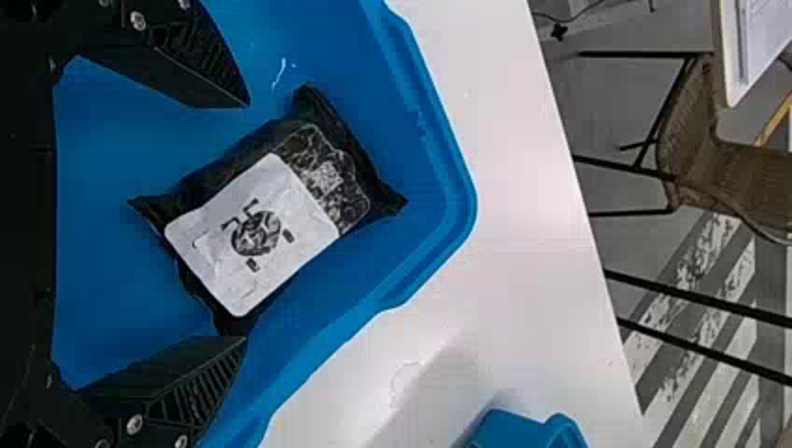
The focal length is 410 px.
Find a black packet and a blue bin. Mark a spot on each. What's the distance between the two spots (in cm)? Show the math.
Black packet: pixel (312, 144), depth ≈ 20.9 cm
Blue bin: pixel (135, 140), depth ≈ 19.4 cm
Difference in the image plane ≈ 8.3 cm
Depth difference = 20.9 − 19.4 = 1.5 cm
Total distance = √(difference in the image plane² + depth difference²) = √(8.3² + 1.5²) = 8.4 cm
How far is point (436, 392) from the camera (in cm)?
34.8
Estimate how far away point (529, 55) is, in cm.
34.9
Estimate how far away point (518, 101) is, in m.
0.35
